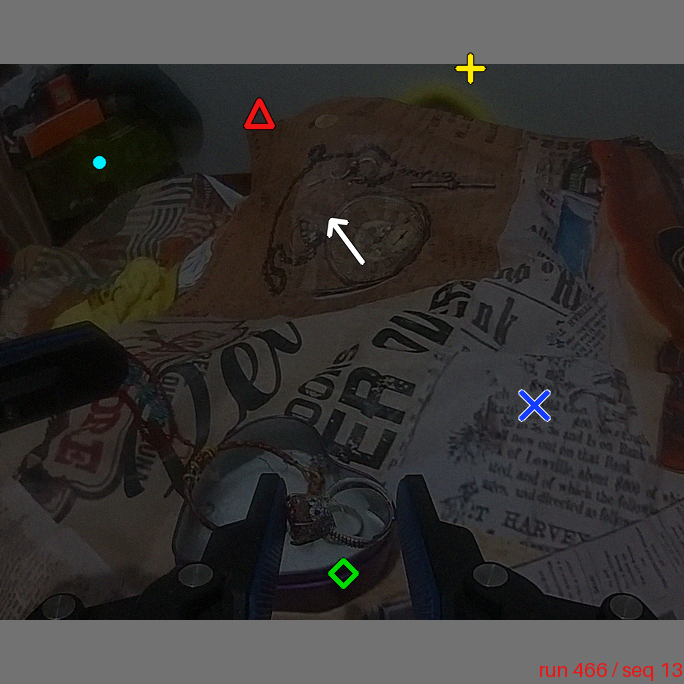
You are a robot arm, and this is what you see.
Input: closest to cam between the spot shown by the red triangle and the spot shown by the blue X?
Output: the spot shown by the blue X
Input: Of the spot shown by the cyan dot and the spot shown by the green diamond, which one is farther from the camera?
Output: the spot shown by the cyan dot
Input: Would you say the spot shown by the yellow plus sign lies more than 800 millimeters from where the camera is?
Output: yes
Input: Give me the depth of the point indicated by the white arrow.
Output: 546 millimeters
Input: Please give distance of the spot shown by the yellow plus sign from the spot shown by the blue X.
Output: 1209 millimeters
